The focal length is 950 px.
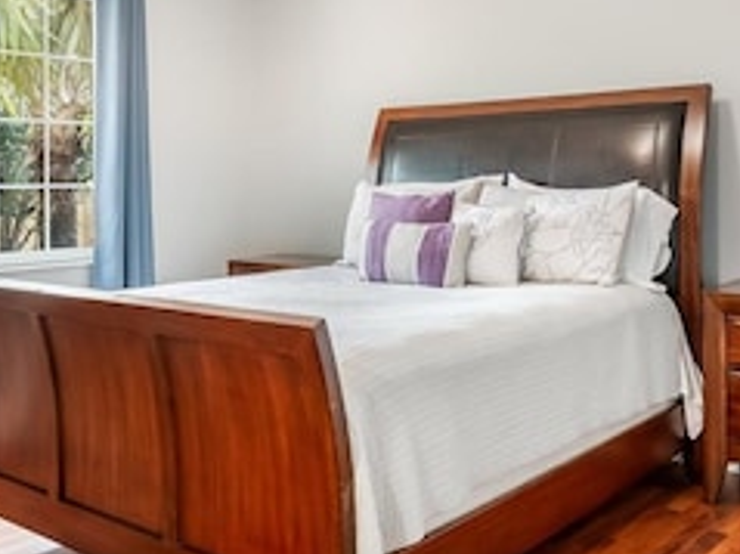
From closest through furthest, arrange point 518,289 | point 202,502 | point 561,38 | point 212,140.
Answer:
1. point 202,502
2. point 518,289
3. point 561,38
4. point 212,140

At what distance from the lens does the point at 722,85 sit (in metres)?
3.72

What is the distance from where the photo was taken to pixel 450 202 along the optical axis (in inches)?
149

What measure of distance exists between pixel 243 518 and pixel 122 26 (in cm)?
294

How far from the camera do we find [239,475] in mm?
2217

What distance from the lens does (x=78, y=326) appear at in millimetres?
2461

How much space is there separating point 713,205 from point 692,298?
424 millimetres

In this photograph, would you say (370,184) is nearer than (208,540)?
No

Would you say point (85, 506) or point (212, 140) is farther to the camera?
point (212, 140)

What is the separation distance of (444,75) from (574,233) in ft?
4.27

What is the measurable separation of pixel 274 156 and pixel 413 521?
3340 mm

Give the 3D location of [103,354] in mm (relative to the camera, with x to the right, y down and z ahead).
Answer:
(-688, 194, 2441)

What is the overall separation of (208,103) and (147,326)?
9.95ft

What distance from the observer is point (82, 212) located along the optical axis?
4.58m

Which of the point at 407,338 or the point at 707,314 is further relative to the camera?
the point at 707,314

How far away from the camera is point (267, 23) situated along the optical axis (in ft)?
17.1

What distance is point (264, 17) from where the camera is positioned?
523 centimetres

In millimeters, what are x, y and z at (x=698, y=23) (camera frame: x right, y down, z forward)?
(1302, -1017, 3749)

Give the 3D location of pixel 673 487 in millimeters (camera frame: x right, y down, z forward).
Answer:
(1120, 766, 3681)

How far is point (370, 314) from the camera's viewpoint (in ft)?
9.21

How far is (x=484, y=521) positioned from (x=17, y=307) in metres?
1.39

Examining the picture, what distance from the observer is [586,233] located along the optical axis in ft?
11.7

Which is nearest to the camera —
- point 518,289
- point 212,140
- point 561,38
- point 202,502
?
point 202,502
